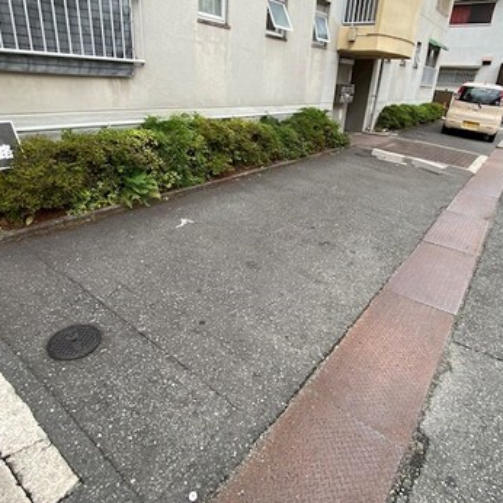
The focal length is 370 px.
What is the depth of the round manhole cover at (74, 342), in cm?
267.8
